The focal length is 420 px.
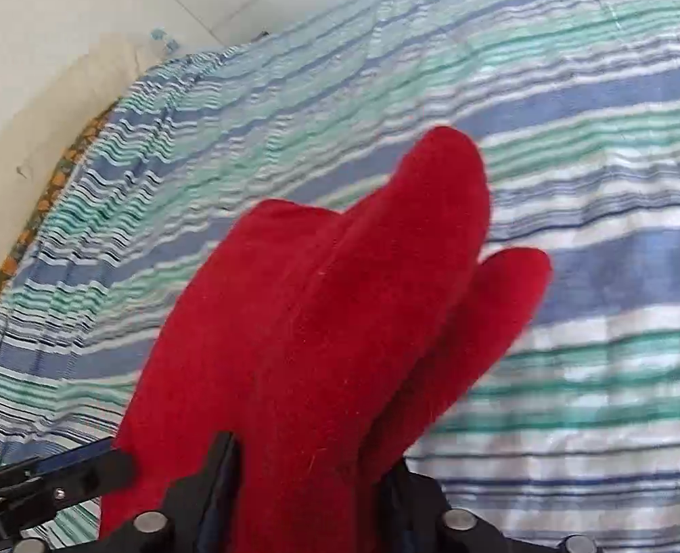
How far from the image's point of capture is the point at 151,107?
1.052m

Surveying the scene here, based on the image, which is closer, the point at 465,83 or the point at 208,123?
the point at 465,83

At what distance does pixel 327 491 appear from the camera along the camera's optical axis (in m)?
0.080

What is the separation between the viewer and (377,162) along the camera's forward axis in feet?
1.409

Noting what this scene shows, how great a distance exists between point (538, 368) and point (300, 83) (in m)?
0.770

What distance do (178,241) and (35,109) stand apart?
0.982 metres

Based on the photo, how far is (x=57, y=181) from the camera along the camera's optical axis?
3.149ft

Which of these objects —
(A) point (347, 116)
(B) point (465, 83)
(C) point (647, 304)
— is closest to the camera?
(C) point (647, 304)

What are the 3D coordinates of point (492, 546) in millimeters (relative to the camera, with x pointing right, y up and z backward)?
(30, -49, -62)

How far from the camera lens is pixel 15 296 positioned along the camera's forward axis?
721mm

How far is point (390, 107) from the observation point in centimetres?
48.9

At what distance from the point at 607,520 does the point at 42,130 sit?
4.908 feet

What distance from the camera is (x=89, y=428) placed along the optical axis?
18.87 inches

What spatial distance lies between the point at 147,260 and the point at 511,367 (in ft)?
2.048

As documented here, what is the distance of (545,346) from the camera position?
0.215 metres

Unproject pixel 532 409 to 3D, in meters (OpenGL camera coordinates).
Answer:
(0.105, -0.067, -0.199)

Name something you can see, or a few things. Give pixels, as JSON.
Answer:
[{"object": "red cloth", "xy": [315, 331]}]

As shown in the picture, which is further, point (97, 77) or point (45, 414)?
point (97, 77)
